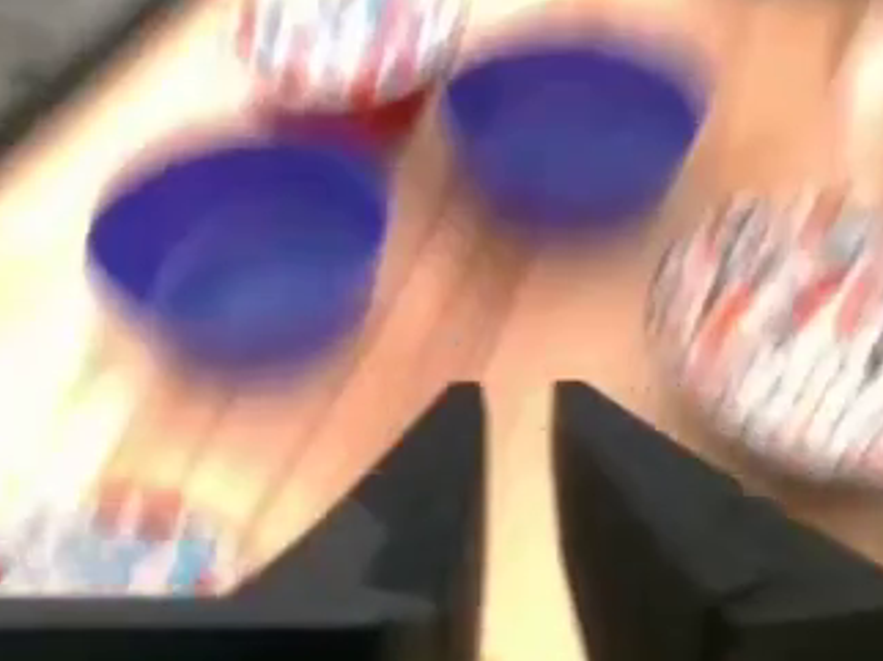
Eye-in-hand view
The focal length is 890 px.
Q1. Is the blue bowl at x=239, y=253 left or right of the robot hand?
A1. From what I can see, left.

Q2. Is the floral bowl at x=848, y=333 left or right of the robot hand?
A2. From what I can see, right.

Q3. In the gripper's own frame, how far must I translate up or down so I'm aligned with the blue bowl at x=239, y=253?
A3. The up/down move of the end effector in its own frame that lines it up with the blue bowl at x=239, y=253 is 0.068 m down.

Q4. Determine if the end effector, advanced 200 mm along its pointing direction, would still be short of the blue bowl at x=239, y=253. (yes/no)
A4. Yes.

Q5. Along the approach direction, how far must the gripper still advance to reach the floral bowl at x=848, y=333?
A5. 0.204 m along the approach axis.

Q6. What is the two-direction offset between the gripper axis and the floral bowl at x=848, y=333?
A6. Move the gripper 0.139 m right and 0.076 m down.

